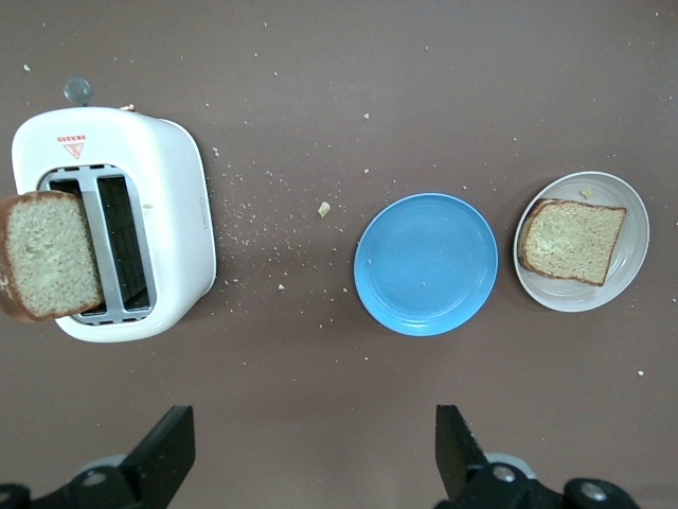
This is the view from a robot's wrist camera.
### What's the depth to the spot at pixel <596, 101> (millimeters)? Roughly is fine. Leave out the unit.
548

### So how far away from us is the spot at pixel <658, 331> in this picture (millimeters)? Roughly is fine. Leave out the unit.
629

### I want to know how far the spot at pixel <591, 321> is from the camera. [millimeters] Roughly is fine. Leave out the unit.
616

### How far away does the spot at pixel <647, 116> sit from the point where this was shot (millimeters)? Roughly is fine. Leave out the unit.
558

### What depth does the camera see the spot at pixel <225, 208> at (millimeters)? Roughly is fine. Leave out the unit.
539

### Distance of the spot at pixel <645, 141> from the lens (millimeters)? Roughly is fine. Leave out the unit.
565

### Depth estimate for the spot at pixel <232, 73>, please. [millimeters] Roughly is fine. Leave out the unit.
505

